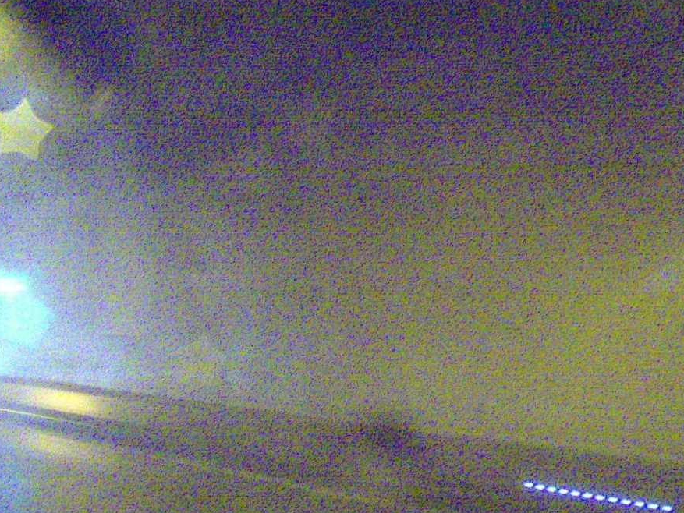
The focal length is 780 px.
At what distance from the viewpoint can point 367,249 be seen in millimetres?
7548

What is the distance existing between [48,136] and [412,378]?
20.7 ft

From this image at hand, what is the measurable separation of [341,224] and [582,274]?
237cm

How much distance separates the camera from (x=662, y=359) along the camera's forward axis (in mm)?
5984

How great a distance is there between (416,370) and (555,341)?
1259 mm

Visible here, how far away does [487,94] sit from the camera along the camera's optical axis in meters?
6.80

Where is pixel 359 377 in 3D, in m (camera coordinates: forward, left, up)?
(7.45, -0.15, -1.13)

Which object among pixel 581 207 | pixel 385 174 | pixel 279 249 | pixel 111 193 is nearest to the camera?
pixel 581 207

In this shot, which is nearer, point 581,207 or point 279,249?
point 581,207

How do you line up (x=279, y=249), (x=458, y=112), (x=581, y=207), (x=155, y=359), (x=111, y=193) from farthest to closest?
(x=111, y=193) > (x=155, y=359) > (x=279, y=249) > (x=458, y=112) > (x=581, y=207)

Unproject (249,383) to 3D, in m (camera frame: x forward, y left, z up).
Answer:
(8.19, 1.00, -1.32)

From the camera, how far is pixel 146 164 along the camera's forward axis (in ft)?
30.7

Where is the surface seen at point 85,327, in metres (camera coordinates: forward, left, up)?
(9.94, 3.38, -0.91)

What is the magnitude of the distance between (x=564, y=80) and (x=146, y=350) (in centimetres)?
555

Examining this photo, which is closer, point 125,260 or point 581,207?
point 581,207

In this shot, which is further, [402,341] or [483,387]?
[402,341]

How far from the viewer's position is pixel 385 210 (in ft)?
24.5

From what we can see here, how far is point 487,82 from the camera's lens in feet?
22.3

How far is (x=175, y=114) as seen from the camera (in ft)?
29.3

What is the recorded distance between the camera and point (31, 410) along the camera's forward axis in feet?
34.4

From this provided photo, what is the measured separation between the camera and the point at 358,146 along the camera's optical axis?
7580 mm

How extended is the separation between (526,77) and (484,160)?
0.72 m

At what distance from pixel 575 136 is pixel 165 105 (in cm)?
471
